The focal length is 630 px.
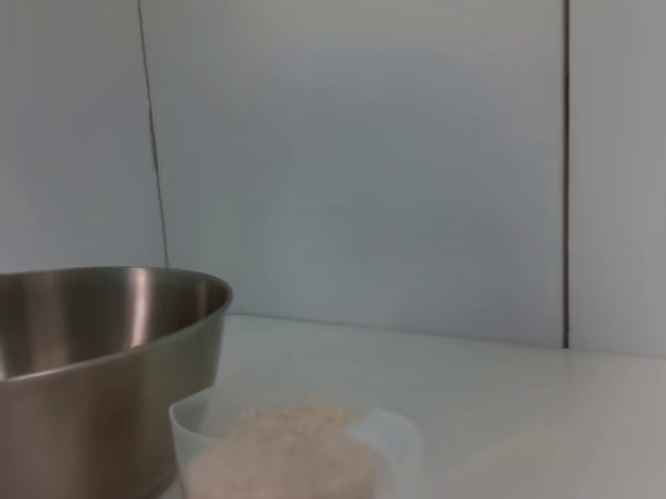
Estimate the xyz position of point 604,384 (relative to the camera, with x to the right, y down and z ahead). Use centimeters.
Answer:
(17.8, 9.0, 42.9)

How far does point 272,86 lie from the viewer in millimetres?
555

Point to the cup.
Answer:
[290,456]

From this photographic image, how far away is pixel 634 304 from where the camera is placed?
0.461 meters

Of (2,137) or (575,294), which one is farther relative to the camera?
(2,137)

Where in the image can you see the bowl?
(94, 365)

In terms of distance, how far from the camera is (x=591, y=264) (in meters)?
0.468

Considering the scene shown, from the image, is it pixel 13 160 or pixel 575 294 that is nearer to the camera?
pixel 575 294

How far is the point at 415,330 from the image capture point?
544mm

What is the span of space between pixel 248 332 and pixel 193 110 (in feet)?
0.709

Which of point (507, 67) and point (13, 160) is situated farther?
point (13, 160)

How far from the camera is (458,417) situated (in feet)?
1.292

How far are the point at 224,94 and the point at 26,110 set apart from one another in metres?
0.260

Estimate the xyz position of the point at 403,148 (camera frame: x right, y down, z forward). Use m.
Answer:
(0.051, -0.084, 0.512)

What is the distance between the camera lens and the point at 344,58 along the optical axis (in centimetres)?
52.0

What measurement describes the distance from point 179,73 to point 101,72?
97 mm

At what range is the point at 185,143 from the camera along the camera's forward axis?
24.01 inches

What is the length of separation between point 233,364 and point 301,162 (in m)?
0.186

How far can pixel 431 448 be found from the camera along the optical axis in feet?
1.171
